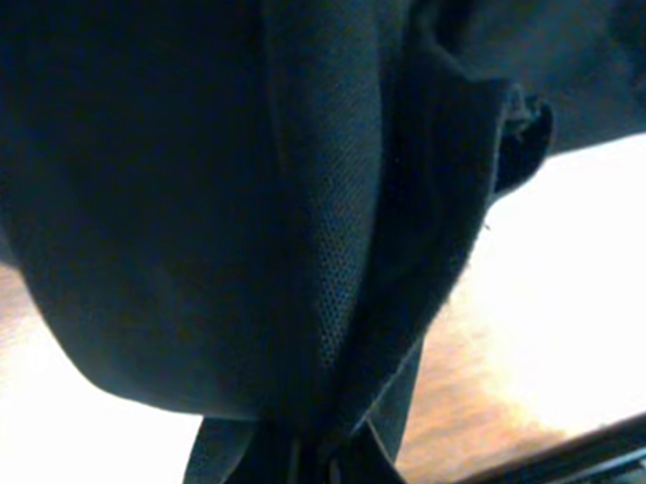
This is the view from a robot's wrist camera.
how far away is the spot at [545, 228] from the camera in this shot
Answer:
266 mm.
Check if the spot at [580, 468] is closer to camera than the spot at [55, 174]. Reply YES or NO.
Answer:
NO.
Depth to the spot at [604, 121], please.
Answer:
234 mm.
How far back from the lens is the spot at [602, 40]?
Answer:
217 mm.
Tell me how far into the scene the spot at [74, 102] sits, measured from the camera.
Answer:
164 mm.
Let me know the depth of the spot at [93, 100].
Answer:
164 mm.
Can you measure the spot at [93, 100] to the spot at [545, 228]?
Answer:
244 mm.
